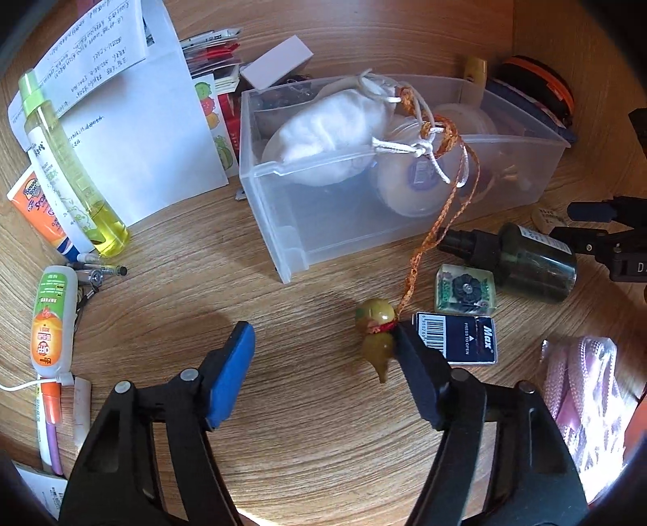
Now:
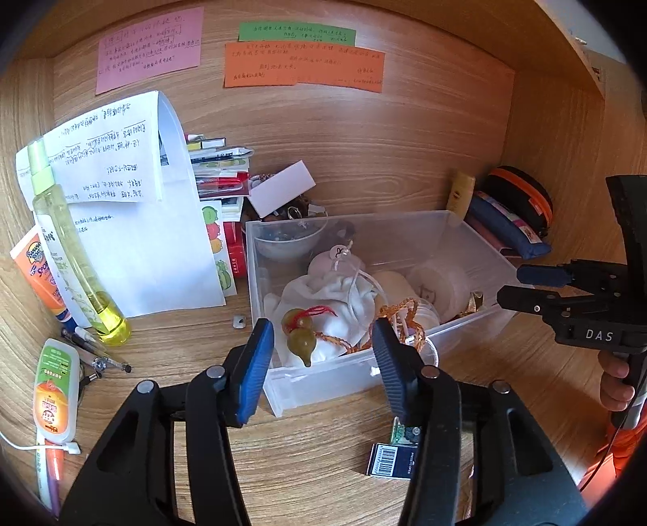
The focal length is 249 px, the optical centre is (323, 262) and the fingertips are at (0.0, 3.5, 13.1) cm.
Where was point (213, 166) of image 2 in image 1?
[201, 43]
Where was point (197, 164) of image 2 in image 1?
[187, 48]
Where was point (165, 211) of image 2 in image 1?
[154, 86]
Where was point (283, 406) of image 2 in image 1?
[291, 268]
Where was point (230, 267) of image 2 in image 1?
[230, 142]
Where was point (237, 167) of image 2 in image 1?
[226, 39]
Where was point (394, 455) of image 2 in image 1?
[442, 328]
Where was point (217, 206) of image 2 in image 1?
[210, 81]
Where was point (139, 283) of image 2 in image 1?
[135, 181]
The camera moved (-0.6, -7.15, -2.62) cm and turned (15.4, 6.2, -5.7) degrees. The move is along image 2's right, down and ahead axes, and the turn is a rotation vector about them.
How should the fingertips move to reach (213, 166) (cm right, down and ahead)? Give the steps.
Match in image 1: (201, 43)
Lens distortion: too large to triangulate
Depth by eye ≈ 18.9 cm
Right of the camera ≈ -9.5 cm
Down from the camera ≈ -8.2 cm
Offset = (right, down, depth) - fingertips = (-9.5, -8.2, 18.9) - (0.0, 3.5, 13.1) = (-9.5, -11.7, 5.8) cm
Would closing now pinch that exact spot? no
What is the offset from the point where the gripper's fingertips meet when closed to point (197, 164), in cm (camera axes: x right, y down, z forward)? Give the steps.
Match in image 1: (187, 48)
Lens distortion: too large to triangulate
Depth by eye ≈ 18.9 cm
Right of the camera ≈ -11.2 cm
Down from the camera ≈ -8.6 cm
Offset = (right, down, depth) - fingertips = (-11.2, -8.6, 18.9) - (0.0, 3.5, 13.1) = (-11.2, -12.1, 5.8) cm
Would closing now pinch that exact spot? no
